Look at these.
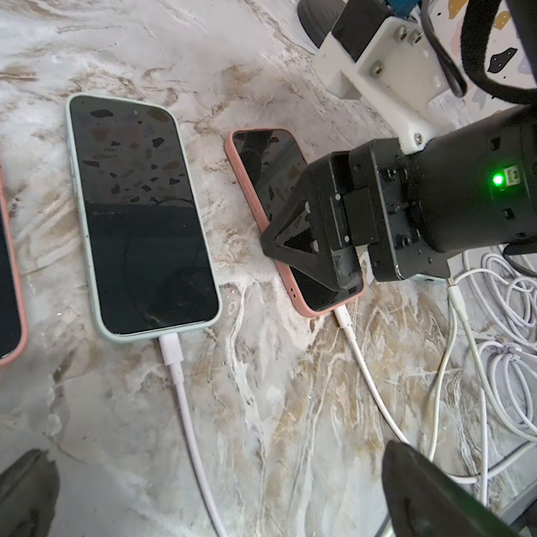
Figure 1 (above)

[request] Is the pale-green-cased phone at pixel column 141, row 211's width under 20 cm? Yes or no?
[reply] yes
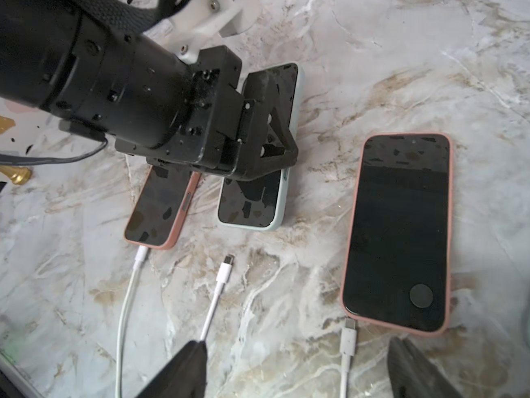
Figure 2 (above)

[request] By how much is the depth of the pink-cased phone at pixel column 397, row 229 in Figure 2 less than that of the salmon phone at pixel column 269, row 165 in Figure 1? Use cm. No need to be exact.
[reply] 6 cm
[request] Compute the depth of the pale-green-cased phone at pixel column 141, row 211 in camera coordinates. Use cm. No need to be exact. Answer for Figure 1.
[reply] 20 cm
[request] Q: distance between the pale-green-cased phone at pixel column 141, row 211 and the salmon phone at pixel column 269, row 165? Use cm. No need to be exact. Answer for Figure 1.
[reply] 12 cm
